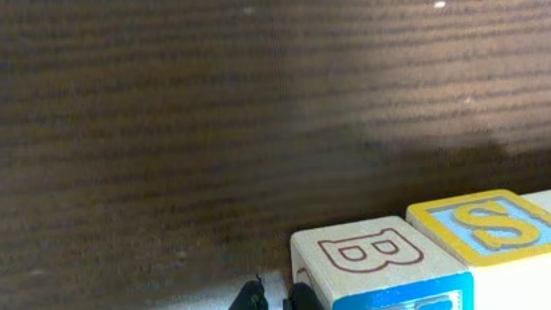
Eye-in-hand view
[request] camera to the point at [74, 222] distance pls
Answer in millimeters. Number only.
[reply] 95
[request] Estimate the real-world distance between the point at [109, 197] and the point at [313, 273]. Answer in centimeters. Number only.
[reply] 4.8
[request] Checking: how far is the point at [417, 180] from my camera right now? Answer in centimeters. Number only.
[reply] 11.6
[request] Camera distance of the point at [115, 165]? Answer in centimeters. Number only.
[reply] 9.6
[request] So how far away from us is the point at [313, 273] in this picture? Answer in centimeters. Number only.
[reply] 9.0
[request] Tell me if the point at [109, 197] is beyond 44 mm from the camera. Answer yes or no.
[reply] yes
